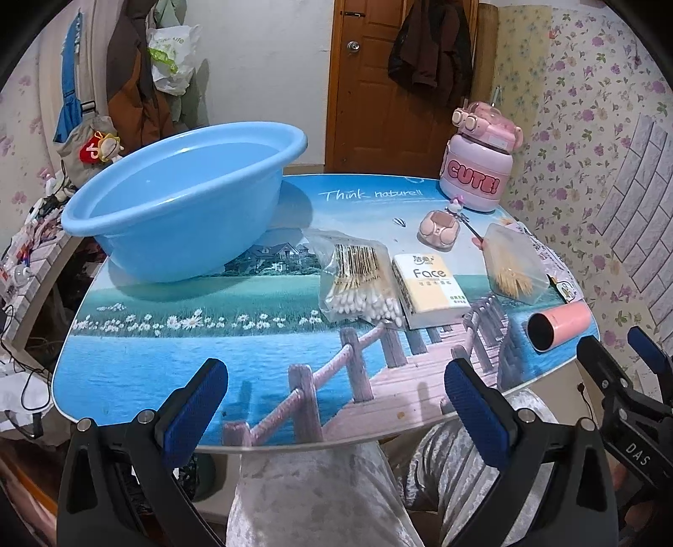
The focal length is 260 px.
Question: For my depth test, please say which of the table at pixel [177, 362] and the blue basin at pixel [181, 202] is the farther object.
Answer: table

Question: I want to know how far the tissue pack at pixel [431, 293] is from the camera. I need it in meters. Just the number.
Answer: 0.179

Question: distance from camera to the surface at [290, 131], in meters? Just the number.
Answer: 0.228

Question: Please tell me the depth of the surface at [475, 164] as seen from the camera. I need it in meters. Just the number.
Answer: 0.284

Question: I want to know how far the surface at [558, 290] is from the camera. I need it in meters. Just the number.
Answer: 0.223

